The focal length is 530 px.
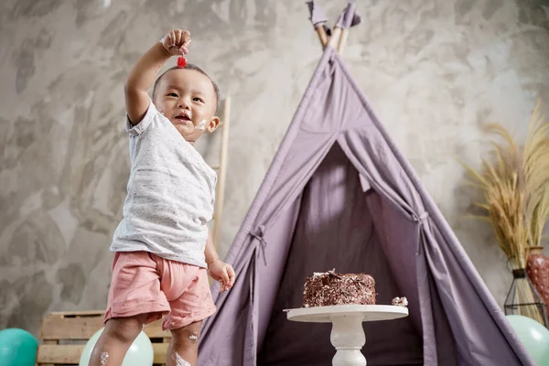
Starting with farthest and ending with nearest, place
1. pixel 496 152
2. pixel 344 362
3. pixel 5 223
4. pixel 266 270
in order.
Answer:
pixel 5 223 → pixel 496 152 → pixel 266 270 → pixel 344 362

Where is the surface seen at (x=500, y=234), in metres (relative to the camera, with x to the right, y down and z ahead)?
(1.11, 0.25, 2.59)

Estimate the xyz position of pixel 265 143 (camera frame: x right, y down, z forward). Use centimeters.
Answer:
(-5, -24, 315)

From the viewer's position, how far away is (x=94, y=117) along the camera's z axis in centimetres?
347

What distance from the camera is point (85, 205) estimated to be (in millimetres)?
3305

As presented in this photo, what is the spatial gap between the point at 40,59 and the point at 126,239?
3006 mm

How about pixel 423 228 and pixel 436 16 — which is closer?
pixel 423 228

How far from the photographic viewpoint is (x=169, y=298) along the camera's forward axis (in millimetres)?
1226

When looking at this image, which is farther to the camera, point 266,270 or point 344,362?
point 266,270

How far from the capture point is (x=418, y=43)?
10.2 feet

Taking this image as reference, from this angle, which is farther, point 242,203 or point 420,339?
point 242,203

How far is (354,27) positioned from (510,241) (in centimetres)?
154

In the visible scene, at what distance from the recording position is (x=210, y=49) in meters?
3.38

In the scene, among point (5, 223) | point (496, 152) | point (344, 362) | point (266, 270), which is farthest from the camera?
point (5, 223)

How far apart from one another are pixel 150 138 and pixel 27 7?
10.6 ft

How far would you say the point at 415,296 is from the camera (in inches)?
84.7

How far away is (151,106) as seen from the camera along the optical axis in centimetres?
124

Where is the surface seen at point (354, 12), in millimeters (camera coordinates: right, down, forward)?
(395, -842, 2594)

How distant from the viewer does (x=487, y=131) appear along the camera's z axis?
9.43 ft

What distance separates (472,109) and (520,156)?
427 millimetres

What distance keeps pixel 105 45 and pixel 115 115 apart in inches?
21.9

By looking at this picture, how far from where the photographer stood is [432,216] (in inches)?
77.0

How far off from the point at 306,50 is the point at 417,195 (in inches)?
61.1
